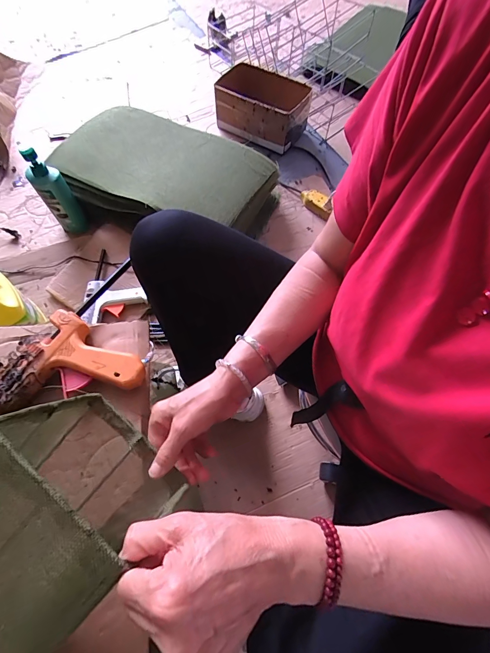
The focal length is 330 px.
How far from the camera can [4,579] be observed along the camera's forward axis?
21.6cm

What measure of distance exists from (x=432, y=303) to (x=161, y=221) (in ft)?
1.055

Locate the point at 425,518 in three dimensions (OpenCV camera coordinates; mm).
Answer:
(157, 167, 289)

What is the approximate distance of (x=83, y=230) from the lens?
0.979 metres

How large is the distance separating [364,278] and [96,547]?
289 millimetres

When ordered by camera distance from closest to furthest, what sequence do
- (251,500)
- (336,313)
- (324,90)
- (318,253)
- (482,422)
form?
(482,422)
(336,313)
(318,253)
(251,500)
(324,90)

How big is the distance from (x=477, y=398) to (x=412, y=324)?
66mm

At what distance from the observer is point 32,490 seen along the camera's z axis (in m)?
0.219

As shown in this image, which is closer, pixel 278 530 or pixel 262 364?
pixel 278 530

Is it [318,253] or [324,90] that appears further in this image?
[324,90]

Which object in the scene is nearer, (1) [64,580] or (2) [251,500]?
(1) [64,580]

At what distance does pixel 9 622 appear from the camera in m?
0.213

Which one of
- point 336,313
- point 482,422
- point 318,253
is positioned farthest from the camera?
point 318,253

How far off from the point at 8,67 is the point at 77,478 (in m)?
1.505

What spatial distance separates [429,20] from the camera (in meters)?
0.207

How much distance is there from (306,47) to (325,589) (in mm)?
1472

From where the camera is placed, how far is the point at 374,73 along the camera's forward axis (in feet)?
3.687

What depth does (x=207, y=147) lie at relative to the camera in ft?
3.099

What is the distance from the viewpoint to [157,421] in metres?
0.354

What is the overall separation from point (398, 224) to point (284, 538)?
0.247m

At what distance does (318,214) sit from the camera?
1.018 metres

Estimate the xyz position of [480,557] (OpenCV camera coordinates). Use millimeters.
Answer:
(176, 174, 249)

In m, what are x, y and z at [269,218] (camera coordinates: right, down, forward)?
(0.076, -0.333, 1.029)
